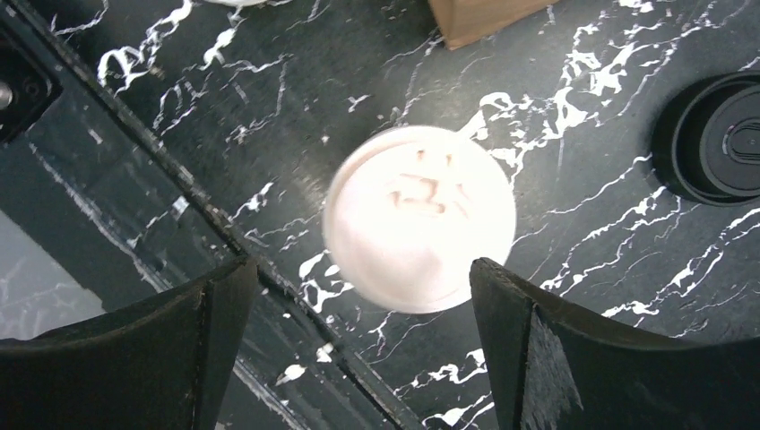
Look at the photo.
(1) Forward distance along the tool axis, fingertips to the black lid @ <705, 141>?
Solution: 11.0 centimetres
(2) Forward distance along the tool axis, fingertips to the white lid @ <418, 217>?
Solution: 3.3 centimetres
(3) How far left or right should I steer the arm to line up with the white lid @ <418, 217>?
Solution: right by 2.6 centimetres
(4) Say whether the black lid @ <705, 141> is left of the gripper. True or false?
Solution: false
